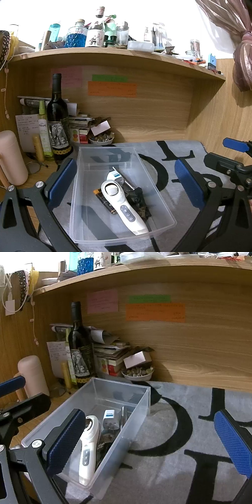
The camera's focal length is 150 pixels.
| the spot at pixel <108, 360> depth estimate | 50.3 centimeters. |
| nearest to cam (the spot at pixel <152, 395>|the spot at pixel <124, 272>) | The spot at pixel <124, 272>. |
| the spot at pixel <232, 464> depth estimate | 20.5 centimeters. |
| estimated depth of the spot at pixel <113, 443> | 22.3 centimeters. |
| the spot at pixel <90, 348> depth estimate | 45.2 centimeters. |
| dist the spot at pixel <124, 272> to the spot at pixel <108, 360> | 29.1 centimeters. |
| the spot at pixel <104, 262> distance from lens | 28.9 centimeters. |
